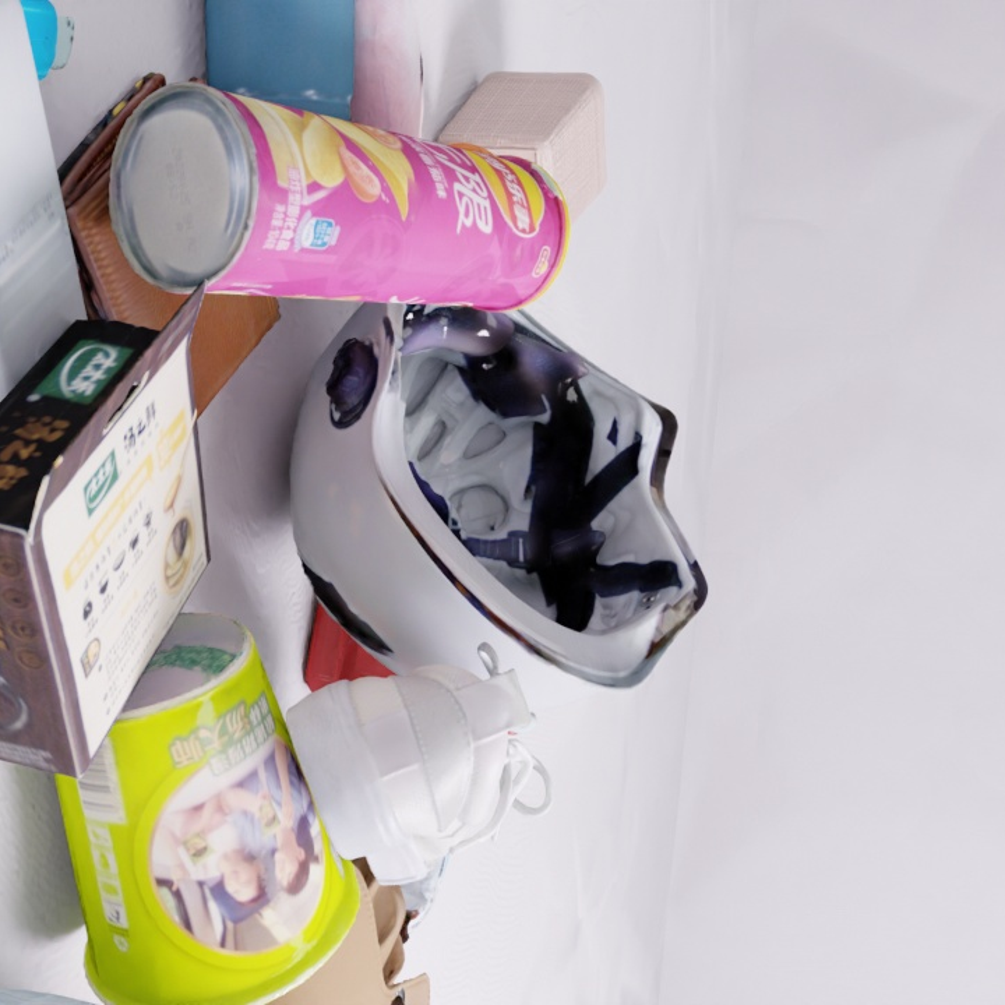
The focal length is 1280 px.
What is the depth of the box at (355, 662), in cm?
78.3
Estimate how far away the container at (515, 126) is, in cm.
86.9
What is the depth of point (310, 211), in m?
0.474
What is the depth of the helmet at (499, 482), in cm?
66.1
